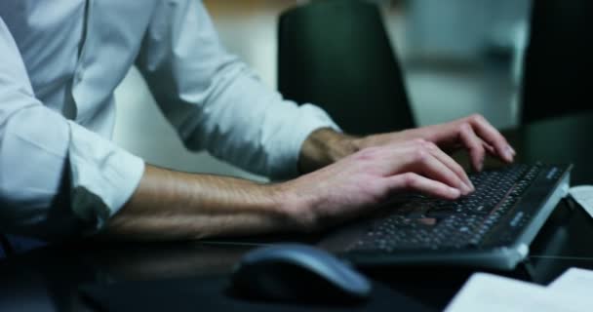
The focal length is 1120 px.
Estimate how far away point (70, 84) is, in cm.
126.0
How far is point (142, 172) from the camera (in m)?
1.050
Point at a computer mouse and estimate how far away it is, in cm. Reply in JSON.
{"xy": [297, 276], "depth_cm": 85.4}
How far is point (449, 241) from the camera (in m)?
0.942
